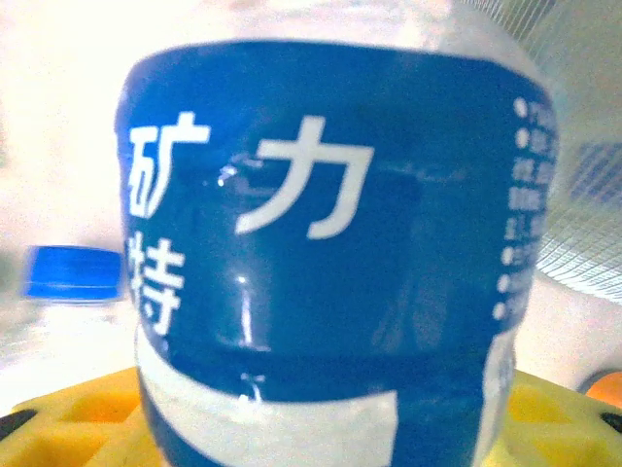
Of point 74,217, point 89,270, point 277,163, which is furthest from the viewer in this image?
point 74,217

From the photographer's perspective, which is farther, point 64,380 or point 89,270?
point 64,380

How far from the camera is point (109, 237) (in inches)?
6.25

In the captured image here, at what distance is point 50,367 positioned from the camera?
0.156 meters

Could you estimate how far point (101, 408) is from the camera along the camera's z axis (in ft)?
0.224

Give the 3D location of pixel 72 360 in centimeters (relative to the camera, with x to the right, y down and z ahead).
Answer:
(-9.9, 5.3, 15.8)

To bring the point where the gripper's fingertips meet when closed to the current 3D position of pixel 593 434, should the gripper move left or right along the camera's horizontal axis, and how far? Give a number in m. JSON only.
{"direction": "right", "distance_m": 0.042}

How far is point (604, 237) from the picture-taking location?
0.400ft

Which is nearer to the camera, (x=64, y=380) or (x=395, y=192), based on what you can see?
(x=395, y=192)

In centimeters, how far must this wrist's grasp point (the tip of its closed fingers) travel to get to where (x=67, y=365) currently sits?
12.2

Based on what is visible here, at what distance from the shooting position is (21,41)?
0.496 ft

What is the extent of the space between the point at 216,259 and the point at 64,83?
0.149 meters

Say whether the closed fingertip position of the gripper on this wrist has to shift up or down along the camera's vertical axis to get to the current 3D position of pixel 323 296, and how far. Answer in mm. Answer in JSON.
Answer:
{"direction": "up", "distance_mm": 25}

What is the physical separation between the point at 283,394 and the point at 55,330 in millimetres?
148

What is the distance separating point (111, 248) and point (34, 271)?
3.4 cm

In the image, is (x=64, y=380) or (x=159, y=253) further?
(x=64, y=380)

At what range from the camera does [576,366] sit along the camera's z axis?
0.199 m

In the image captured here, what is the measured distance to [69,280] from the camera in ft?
0.424

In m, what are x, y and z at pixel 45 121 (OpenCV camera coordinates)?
(-0.107, -0.046, 0.153)

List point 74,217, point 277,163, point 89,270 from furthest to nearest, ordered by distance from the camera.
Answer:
point 74,217, point 89,270, point 277,163

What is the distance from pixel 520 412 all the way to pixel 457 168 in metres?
0.047

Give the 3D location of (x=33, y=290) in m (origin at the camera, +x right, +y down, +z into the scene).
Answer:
(-0.093, 0.019, 0.127)

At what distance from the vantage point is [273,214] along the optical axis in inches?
1.99

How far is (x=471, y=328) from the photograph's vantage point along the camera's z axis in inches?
2.26

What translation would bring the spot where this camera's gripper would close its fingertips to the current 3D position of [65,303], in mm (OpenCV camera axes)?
(-102, -5, 62)

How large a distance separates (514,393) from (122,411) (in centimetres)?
7.3

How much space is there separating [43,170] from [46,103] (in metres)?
0.027
